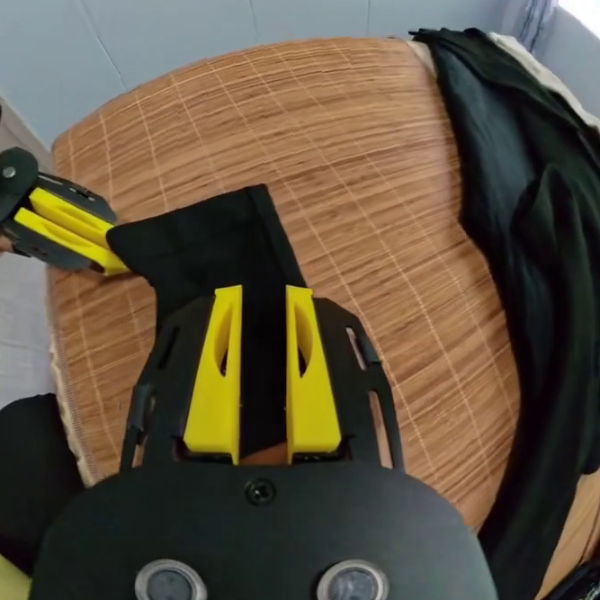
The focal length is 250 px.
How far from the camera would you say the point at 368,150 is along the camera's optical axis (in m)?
0.286

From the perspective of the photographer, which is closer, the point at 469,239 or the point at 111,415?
the point at 111,415

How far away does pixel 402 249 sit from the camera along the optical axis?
0.831 ft

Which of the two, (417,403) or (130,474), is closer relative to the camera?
(130,474)

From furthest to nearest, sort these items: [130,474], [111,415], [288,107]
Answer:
[288,107]
[111,415]
[130,474]

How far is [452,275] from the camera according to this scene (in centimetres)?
25.0

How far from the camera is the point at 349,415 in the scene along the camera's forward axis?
2.67 inches

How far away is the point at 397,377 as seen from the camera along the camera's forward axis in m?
0.219

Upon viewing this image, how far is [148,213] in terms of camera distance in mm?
243

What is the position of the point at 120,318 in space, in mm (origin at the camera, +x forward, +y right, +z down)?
(209, -178, 19)

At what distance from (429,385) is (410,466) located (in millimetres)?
80

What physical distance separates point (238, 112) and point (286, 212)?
7.36 inches

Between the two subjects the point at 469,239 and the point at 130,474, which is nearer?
the point at 130,474

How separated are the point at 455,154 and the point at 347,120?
17.1 cm

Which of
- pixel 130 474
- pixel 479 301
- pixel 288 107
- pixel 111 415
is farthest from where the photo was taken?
pixel 288 107

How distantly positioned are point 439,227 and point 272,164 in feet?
0.687

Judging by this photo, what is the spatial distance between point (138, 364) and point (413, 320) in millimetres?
269

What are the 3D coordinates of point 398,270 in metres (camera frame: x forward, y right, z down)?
(0.247, 0.101, -0.030)

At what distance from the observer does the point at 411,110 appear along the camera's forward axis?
1.055ft

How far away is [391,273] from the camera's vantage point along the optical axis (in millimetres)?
245

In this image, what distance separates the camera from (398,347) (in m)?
0.226

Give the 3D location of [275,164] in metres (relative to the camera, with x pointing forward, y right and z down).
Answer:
(0.270, -0.026, -0.160)

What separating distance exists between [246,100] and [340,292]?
0.310 meters
